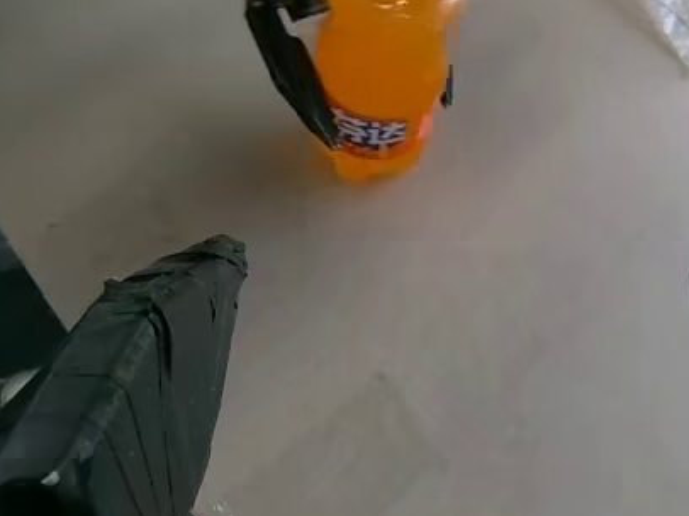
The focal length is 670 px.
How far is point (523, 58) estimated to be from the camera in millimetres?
368

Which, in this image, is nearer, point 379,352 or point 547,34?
point 379,352

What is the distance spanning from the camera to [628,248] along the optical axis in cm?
32.5

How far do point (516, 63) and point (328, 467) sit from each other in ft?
0.78

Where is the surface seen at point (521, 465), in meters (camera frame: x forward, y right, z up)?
(0.280, 0.075, -0.087)

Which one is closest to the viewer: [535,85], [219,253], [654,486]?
[219,253]

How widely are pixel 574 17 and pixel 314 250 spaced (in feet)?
0.71

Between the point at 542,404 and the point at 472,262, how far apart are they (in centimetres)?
7.1

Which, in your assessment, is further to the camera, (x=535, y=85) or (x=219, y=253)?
(x=535, y=85)

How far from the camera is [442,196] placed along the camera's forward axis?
0.33 m

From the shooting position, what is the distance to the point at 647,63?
37.2 centimetres

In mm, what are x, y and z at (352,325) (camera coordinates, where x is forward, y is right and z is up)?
(301, 4, -30)

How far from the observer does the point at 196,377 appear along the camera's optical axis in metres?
0.08

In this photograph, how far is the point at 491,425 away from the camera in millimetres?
287

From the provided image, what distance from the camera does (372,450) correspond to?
28.1 centimetres

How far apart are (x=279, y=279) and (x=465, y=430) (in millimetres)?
105

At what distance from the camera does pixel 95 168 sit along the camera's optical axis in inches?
12.88

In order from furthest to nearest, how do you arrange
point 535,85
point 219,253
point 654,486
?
point 535,85, point 654,486, point 219,253

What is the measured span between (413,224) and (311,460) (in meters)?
0.12

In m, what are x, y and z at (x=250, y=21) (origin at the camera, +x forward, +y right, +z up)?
(0.271, -0.038, 0.096)

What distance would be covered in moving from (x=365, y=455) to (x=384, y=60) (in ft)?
0.52

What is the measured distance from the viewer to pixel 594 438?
11.27 inches
